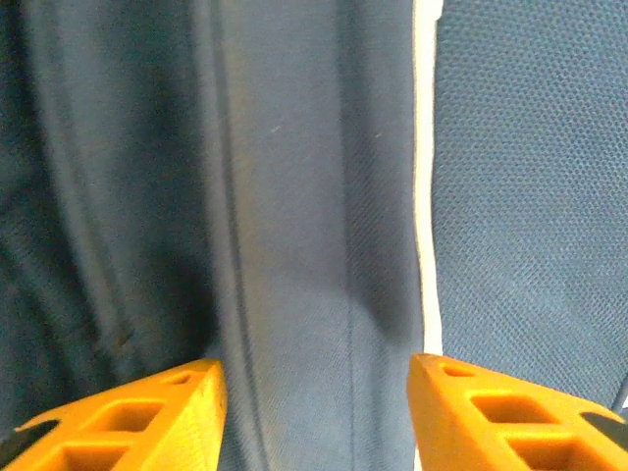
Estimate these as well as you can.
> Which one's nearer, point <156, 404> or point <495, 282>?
Point <156, 404> is closer.
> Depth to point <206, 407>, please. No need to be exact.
It's about 8 centimetres away.
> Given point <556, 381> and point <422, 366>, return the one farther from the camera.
Farther: point <556, 381>
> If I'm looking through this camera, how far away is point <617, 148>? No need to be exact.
Point <617, 148> sits about 11 centimetres away.
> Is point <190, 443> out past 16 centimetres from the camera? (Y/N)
N
